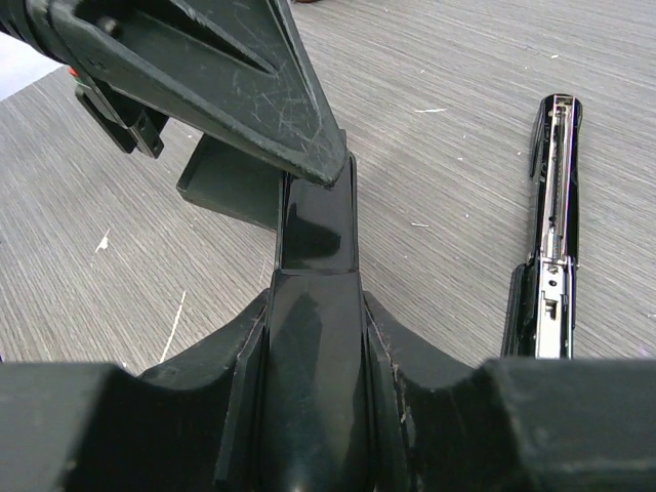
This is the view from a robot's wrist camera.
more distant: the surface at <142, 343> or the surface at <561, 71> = surface at <561, 71>
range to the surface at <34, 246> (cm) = 34
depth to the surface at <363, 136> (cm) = 34
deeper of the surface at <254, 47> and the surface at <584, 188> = surface at <584, 188>
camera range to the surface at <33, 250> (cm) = 34
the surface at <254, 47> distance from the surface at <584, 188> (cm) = 25
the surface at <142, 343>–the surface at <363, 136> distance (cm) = 23
